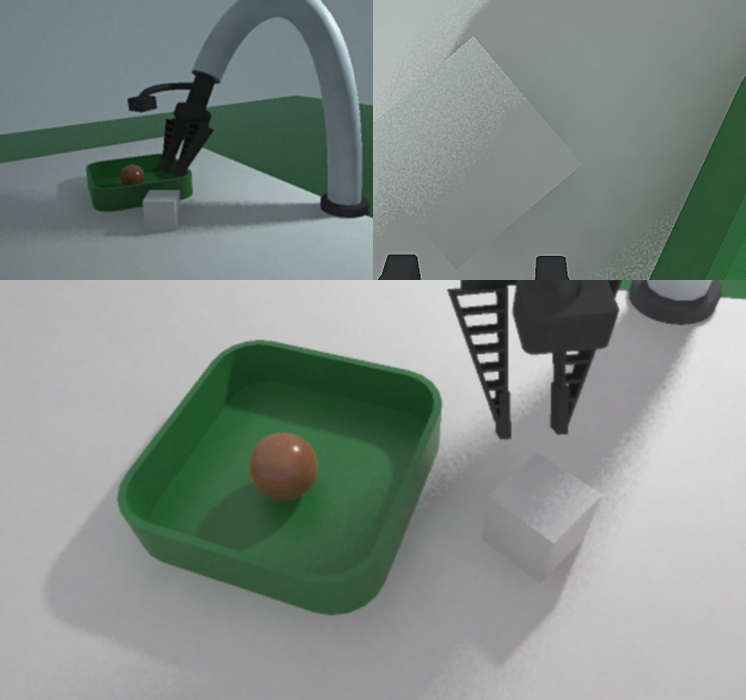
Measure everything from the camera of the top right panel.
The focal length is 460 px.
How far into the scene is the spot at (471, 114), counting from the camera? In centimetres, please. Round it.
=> about 16 cm
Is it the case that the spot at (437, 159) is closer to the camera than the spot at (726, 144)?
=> yes
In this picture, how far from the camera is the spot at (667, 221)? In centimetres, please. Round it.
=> about 22 cm
